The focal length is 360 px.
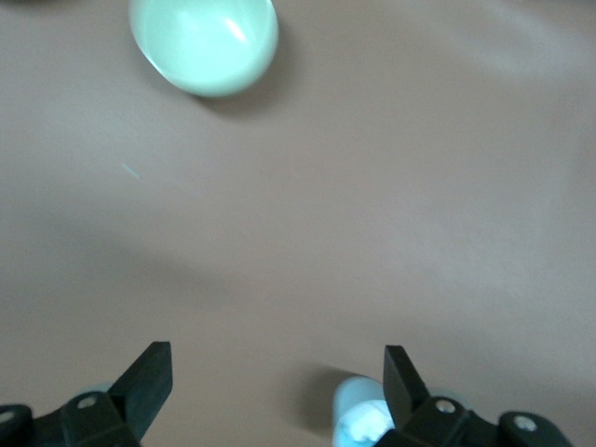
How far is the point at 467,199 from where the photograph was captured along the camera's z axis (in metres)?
0.409

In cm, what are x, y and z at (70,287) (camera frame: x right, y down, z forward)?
(-25.7, 6.7, 39.8)

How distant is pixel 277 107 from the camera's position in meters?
0.403

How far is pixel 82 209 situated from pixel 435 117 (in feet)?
1.344

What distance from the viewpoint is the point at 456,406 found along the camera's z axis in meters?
0.104

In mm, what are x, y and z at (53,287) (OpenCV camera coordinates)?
(-275, 67, 398)

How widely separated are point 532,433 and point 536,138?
414mm

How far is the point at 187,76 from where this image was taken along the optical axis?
380 millimetres

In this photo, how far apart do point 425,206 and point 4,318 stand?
1.593 feet

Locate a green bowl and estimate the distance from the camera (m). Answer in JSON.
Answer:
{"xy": [204, 43], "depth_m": 0.391}

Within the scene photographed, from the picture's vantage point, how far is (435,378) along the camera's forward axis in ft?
1.338

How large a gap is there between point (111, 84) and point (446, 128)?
38.1 centimetres

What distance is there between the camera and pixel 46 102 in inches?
15.68

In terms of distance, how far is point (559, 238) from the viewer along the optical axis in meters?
0.412

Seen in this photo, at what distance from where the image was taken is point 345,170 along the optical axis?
0.406 m
